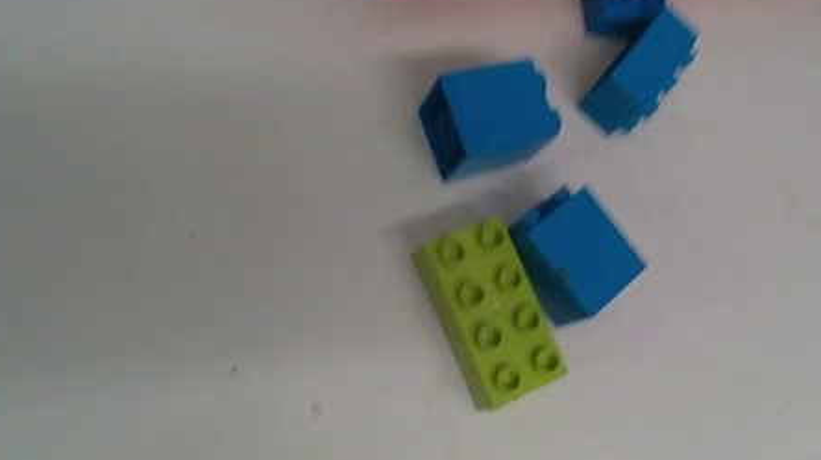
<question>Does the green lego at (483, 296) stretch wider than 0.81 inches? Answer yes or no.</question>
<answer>Yes.</answer>
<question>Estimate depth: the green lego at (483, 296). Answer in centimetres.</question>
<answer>25.4 centimetres.</answer>
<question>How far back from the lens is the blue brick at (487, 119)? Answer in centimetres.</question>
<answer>25.8 centimetres or so.</answer>
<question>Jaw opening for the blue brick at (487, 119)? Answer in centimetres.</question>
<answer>Close to 4.7 centimetres.</answer>
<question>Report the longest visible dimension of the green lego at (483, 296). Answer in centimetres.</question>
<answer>About 6.1 centimetres.</answer>
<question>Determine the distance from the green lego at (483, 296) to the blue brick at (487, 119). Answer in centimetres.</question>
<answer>They're about 6.3 centimetres apart.</answer>
